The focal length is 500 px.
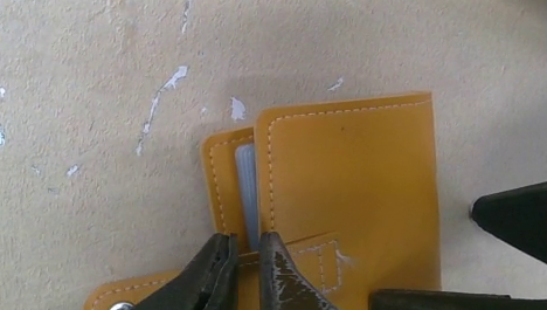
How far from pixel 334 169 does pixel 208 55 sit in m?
0.053

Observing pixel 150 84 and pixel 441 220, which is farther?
pixel 441 220

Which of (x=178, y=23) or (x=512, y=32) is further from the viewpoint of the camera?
(x=512, y=32)

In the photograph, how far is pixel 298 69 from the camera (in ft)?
0.553

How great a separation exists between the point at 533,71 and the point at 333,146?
0.350ft

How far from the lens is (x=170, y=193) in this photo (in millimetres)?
158

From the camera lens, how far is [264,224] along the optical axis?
0.492 feet

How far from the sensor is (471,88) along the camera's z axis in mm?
196

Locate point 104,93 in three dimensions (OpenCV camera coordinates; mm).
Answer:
(-49, -18, 147)

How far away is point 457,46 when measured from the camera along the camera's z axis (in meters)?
0.191

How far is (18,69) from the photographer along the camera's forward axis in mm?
138

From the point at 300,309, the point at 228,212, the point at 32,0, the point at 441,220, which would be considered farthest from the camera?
the point at 441,220

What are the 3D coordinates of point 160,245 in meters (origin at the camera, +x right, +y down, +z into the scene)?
(-0.036, 0.028, 0.159)

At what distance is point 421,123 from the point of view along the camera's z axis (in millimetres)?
173

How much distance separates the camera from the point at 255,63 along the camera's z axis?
0.163m

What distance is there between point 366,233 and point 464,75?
0.077m

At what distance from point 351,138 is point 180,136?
5.4cm

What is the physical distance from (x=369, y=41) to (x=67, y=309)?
0.132m

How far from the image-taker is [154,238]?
0.518 feet

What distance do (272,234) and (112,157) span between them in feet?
0.176

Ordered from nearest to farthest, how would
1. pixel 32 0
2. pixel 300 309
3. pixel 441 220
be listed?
1. pixel 300 309
2. pixel 32 0
3. pixel 441 220

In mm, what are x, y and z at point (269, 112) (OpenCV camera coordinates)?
(-1, -13, 151)

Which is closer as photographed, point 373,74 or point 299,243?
point 299,243
